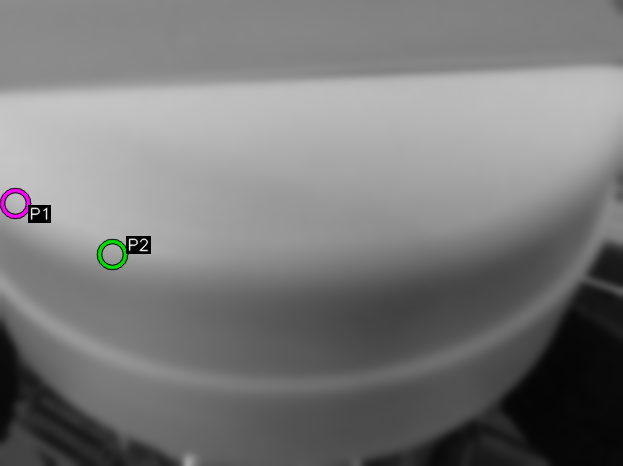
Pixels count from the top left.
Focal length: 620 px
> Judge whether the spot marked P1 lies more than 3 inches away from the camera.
No.
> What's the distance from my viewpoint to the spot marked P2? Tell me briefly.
Its depth is about 1.7 inches.
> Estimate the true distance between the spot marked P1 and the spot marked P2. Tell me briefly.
Roughly 0.4 inches.
